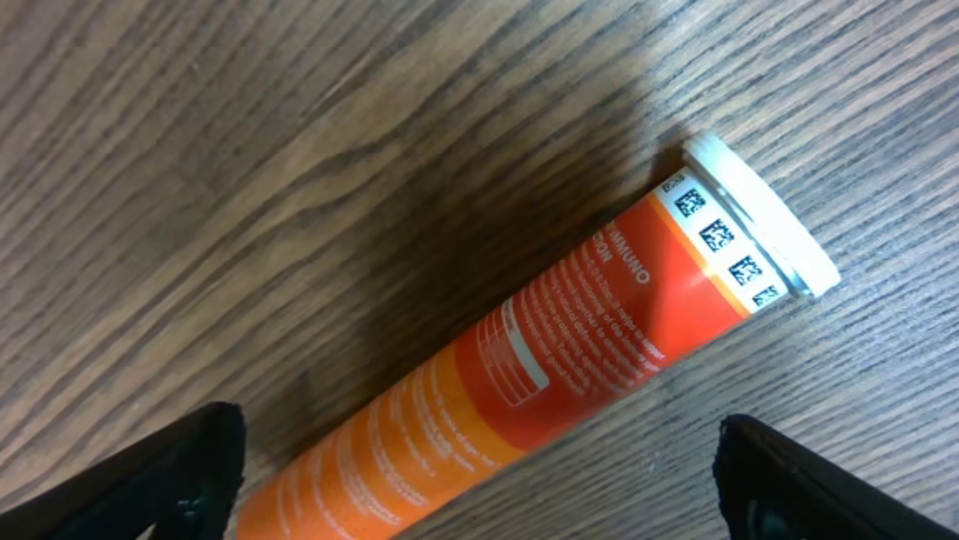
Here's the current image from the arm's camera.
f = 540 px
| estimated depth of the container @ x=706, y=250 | 8.8 cm |
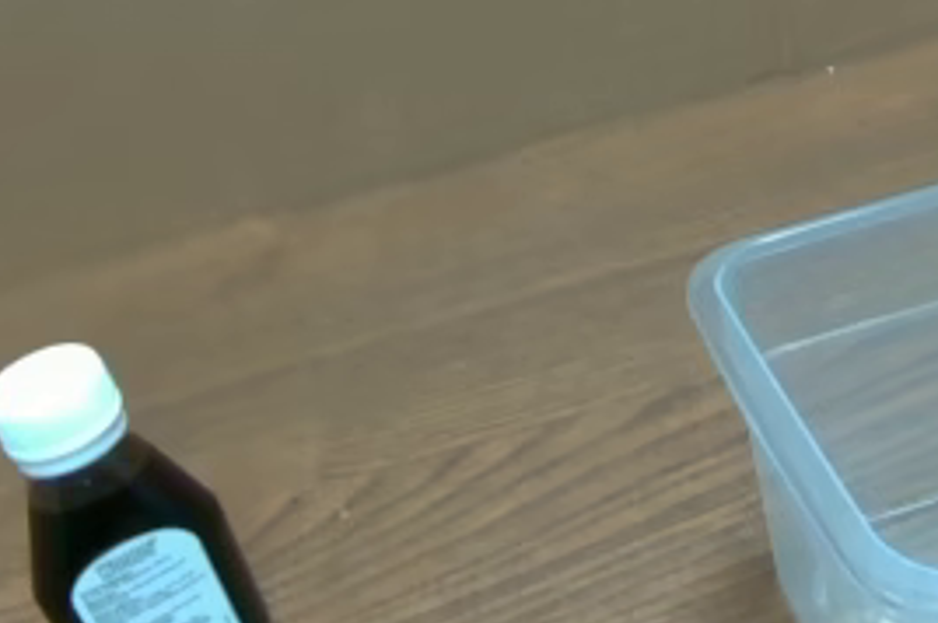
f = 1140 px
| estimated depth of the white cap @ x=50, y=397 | 27.6 cm |
